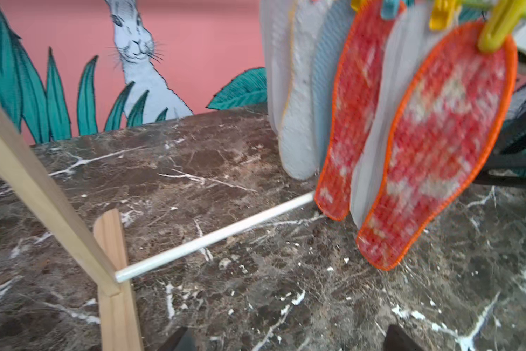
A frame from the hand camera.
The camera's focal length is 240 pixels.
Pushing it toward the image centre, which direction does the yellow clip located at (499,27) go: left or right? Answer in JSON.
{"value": "left"}
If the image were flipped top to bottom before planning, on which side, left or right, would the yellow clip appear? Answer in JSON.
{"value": "right"}
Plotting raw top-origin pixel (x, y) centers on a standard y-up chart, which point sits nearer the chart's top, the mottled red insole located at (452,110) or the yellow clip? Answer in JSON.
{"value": "the mottled red insole"}
